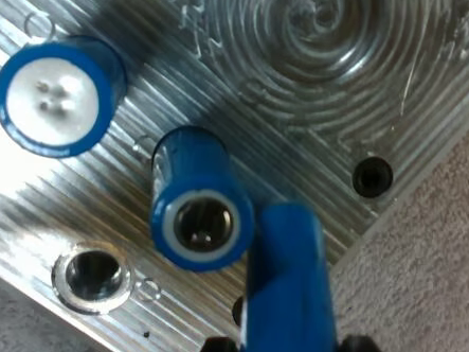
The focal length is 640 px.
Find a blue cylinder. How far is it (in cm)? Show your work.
Location: (58, 90)
Edges: (50, 42), (74, 155)
Size in the image = √((74 - 50)² + (155 - 42)²) = 116 px
Physical size ≈ 1.8 cm
Distance = focal length · physical size / size in the image = 640 · 1.8 / 116 = 9.9 cm
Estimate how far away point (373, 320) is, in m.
0.24
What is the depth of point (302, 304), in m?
0.12
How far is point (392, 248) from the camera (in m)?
0.23
